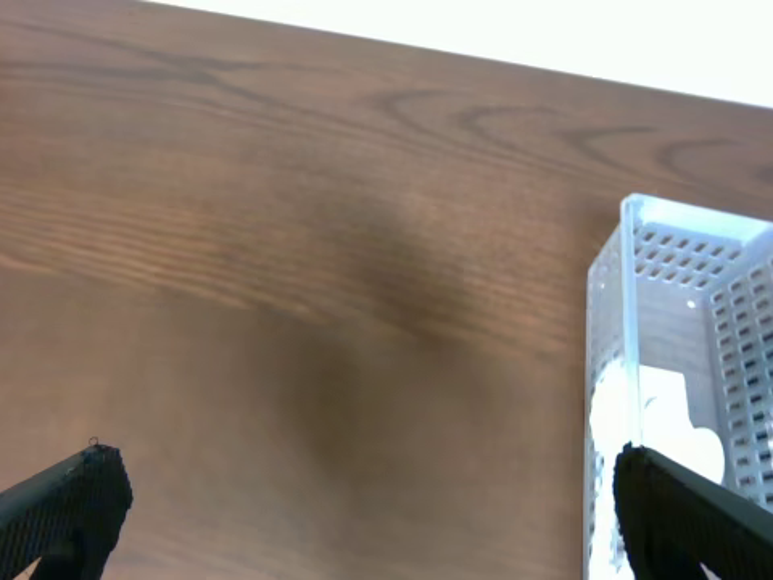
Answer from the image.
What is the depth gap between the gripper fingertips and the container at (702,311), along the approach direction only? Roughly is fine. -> Roughly 12 in.
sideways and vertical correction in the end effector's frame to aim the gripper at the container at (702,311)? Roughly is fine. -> 11 in right and 5 in down.
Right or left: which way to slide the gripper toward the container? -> Right.
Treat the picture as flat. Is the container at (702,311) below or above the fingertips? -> Above.
